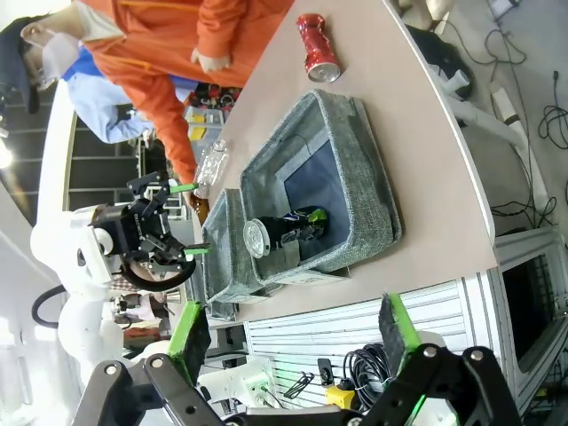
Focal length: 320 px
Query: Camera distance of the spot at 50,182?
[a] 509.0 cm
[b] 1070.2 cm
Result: a
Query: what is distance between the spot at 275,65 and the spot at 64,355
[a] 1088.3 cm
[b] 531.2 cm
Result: b
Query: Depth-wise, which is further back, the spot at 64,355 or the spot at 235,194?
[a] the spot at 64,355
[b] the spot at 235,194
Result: a
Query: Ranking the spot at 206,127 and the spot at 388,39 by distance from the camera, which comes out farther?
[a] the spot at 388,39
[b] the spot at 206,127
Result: b
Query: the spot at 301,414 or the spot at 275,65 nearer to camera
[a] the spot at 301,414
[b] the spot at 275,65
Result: a
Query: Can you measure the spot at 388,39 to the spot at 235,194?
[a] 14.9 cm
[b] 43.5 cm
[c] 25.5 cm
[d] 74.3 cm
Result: b
